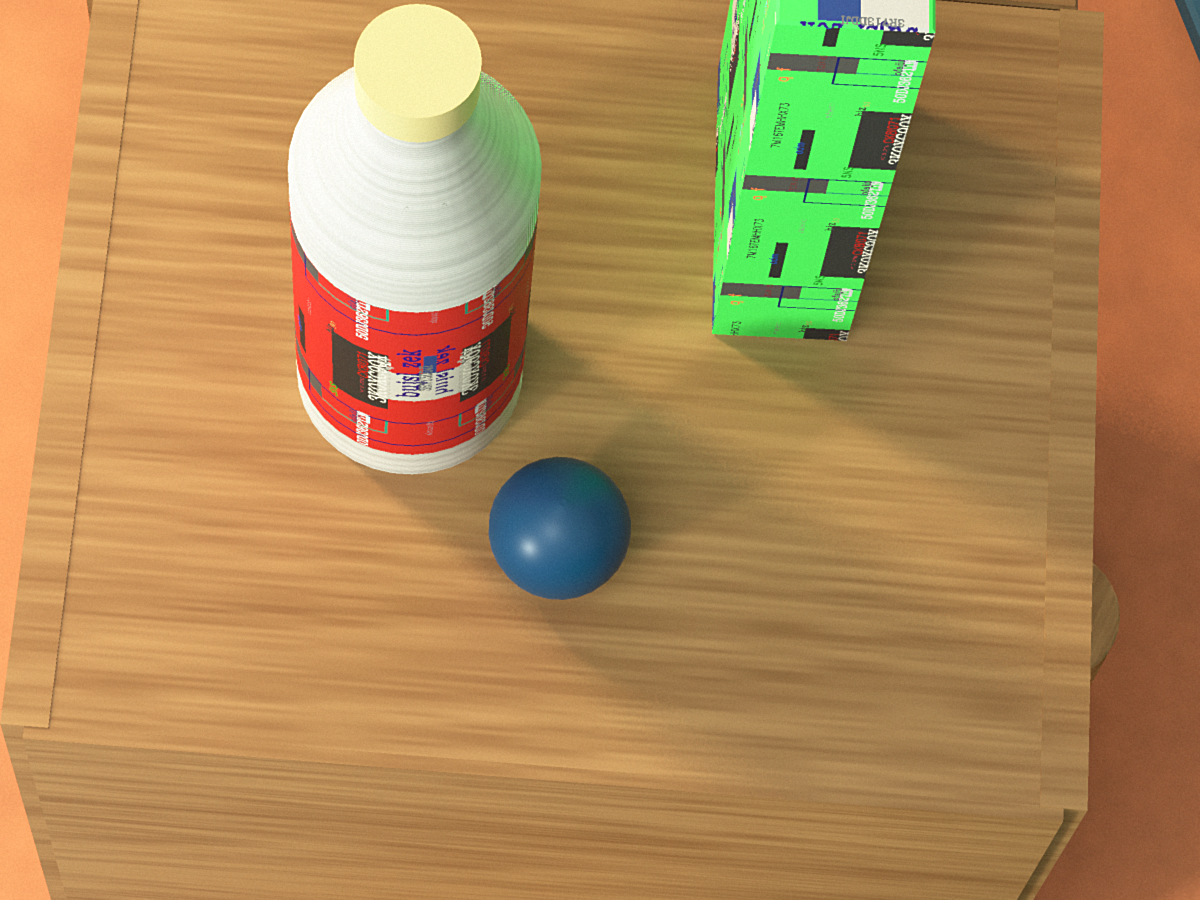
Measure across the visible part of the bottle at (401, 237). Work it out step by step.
Physical span ≈ 6.2 cm
Opposite edges: (290, 228), (534, 249)
Span in the image = √((534 − 290)² + (249 − 228)²) = 245 px
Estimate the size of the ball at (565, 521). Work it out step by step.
Physical span ≈ 3.8 cm
Opposite edges: (509, 578), (609, 478)
Span in the image = √((609 − 509)² + (578 − 478)²) = 141 px
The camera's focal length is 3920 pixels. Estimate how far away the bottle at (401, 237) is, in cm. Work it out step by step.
Depth = focal length × physical span / span in the image = 3920 × 6.2 / 245 = 99.2 cm
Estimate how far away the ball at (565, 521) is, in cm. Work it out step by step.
Depth = focal length × physical span / span in the image = 3920 × 3.8 / 141 = 105.6 cm
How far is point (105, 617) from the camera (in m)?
1.065
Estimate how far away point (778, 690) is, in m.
1.068
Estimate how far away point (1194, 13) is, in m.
1.478
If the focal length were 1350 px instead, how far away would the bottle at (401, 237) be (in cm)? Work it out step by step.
Depth = focal length × physical span / span in the image = 1350 × 6.2 / 245 = 34.2 cm
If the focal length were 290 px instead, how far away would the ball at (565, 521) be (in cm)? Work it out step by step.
Depth = focal length × physical span / span in the image = 290 × 3.8 / 141 = 7.8 cm
